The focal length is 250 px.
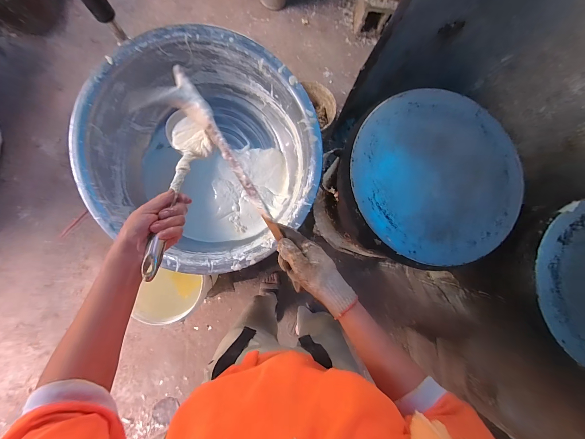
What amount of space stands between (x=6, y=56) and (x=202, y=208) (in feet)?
4.735

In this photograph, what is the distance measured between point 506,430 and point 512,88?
3.796 feet

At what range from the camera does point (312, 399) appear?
10.88 inches

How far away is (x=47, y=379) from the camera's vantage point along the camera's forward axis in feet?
0.957

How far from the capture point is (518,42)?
0.781m

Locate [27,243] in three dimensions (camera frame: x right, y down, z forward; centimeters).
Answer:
(-124.6, 11.1, 118.5)

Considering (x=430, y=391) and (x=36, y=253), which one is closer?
(x=430, y=391)

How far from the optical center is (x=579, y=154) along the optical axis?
0.874 metres

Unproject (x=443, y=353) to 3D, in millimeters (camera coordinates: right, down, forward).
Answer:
(629, 558, 1050)

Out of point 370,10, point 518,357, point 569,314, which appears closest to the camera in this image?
point 569,314

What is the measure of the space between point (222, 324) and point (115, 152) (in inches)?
36.77

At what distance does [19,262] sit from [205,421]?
1.505 meters

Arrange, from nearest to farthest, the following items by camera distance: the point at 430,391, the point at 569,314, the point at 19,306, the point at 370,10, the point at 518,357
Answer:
the point at 430,391 → the point at 569,314 → the point at 518,357 → the point at 19,306 → the point at 370,10

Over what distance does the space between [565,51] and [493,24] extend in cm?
21.9

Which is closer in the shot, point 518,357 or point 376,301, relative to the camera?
point 518,357

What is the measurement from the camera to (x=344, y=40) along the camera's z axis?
4.800 ft

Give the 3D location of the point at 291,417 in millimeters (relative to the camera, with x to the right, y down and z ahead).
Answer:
(-1, 194, 246)

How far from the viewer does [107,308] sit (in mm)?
332

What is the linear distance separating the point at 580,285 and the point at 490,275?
0.516 ft

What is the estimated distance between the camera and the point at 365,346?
0.364 m

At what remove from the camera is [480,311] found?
72.1 centimetres

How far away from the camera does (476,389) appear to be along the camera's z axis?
2.944 feet

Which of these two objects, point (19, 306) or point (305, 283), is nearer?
point (305, 283)
